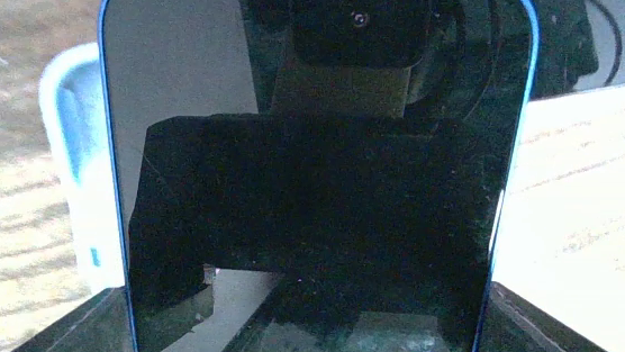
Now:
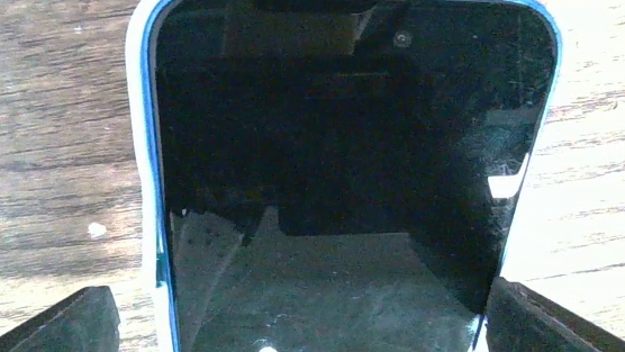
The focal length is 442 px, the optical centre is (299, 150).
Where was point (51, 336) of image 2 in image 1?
on the gripper
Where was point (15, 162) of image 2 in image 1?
out of view
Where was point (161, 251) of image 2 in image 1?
moved
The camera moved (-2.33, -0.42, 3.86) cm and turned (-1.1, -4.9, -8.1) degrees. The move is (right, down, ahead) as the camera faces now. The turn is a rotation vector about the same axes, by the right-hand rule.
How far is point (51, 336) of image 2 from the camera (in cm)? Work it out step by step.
In image 1: it moves with the camera, so can't triangulate
Estimated depth ≈ 7.1 cm
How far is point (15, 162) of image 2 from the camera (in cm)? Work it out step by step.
In image 1: out of view, so can't triangulate
Estimated depth ≈ 9.2 cm
